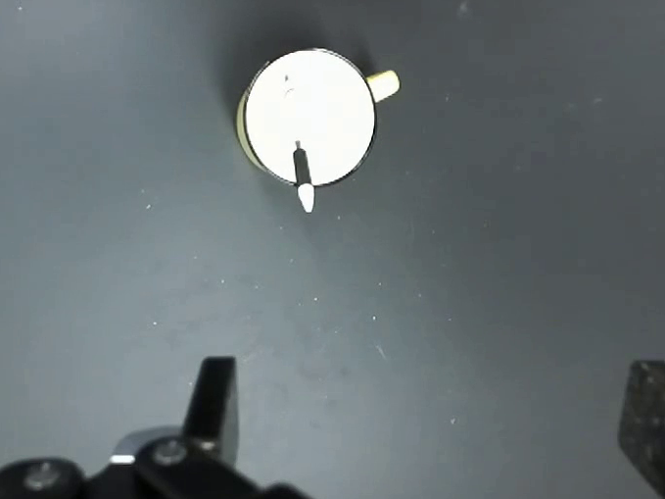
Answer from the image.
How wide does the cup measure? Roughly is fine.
approx. 4 inches
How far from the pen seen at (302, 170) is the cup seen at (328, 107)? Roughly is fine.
approx. 2 inches
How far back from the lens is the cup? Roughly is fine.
approx. 20 inches
